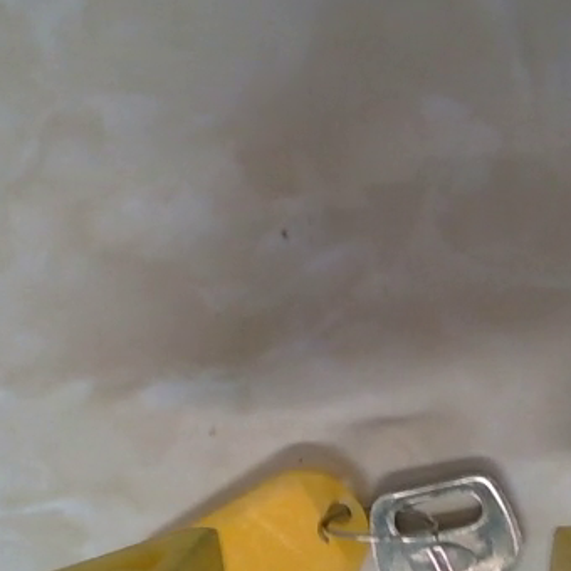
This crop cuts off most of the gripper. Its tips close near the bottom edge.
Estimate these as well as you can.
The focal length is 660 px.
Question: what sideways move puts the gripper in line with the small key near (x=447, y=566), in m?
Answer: Seen from the wrist camera, the small key near (x=447, y=566) is offset from the fingertips by 0.011 m to the right.

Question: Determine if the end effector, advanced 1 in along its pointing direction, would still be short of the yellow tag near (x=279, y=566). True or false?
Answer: false

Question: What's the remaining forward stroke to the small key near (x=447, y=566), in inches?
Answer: The fingertips would come level with the small key near (x=447, y=566) after a forward move of 0.6 in.

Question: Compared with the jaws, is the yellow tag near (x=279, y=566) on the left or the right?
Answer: Horizontally, the yellow tag near (x=279, y=566) is offset from the gripper to the left.

